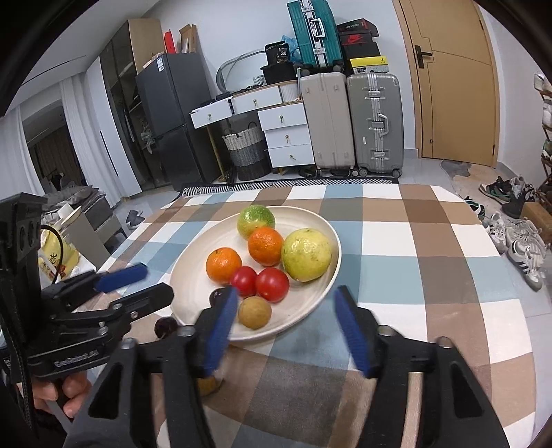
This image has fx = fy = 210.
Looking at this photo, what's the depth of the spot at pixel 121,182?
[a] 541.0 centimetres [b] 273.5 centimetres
b

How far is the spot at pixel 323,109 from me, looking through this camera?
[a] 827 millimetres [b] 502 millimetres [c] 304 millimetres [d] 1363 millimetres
d

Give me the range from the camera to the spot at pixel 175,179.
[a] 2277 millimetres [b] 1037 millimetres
a

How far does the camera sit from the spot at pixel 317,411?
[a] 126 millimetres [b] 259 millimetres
a

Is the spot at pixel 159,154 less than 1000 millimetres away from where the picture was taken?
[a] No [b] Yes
a

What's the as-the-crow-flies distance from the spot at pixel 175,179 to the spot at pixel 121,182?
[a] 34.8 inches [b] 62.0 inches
b

